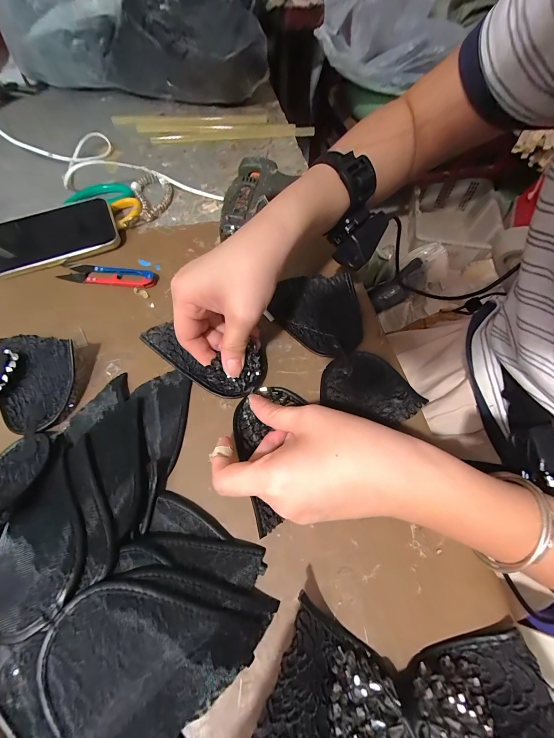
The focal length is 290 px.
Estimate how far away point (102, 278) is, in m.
0.338
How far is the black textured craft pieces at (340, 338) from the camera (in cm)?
28.5
